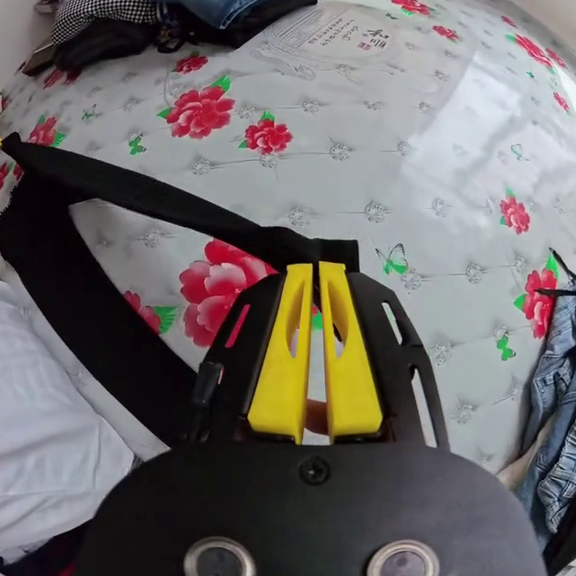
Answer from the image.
- Depth estimate for the spot at pixel (505,204), please.
[A] 1.06 metres [B] 4.23 metres [C] 0.53 metres [D] 2.12 metres
- C
- I want to know how far the spot at pixel (203,142) is from the spot at pixel (278,188).
[A] 0.25 metres [B] 0.12 metres
- A
- Give the depth of the spot at pixel (501,381) relative to the camera.
[A] 0.49 metres [B] 0.24 metres
- A
- How much distance lies between the spot at pixel (505,204) and the spot at pixel (501,381), point to point?
[A] 0.48 metres [B] 0.26 metres
- A
- depth from camera for the spot at pixel (111,104)
[A] 0.12 metres [B] 0.64 metres [C] 0.37 metres [D] 0.21 metres
- B
